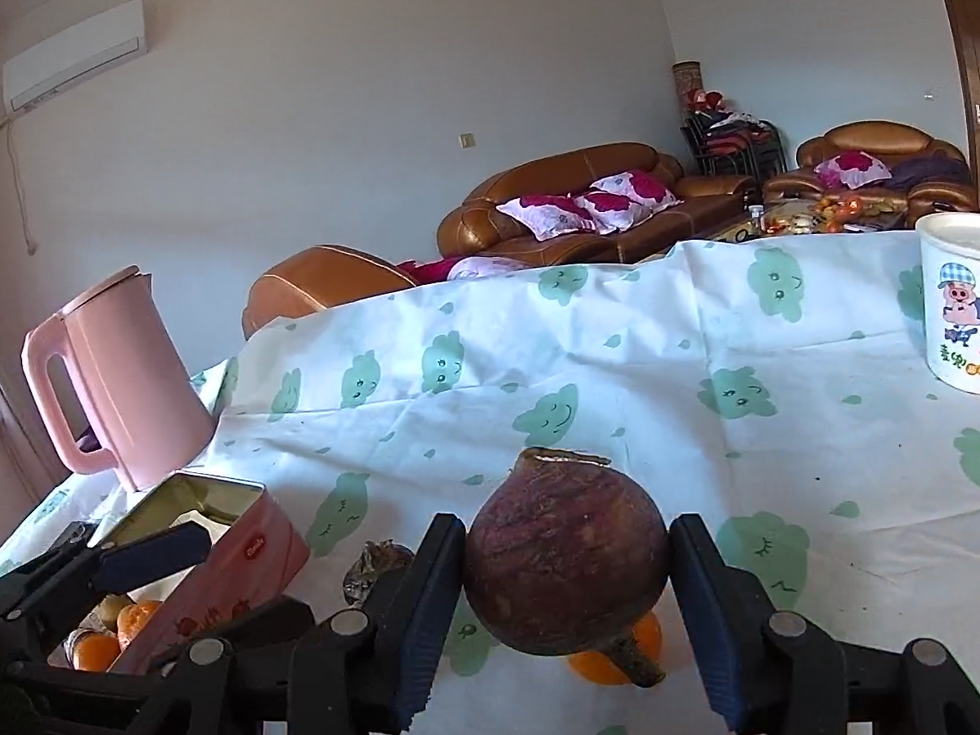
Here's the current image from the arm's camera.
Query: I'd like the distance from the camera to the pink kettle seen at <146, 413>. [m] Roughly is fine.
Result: 0.38 m.
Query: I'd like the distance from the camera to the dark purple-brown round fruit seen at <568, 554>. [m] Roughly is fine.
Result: 0.10 m.
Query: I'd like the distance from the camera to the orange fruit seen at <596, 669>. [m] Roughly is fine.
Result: 0.15 m.
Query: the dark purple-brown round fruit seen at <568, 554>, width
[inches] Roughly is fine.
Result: 2 in.
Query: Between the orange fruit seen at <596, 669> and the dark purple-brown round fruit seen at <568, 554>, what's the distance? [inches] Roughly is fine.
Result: 3 in.
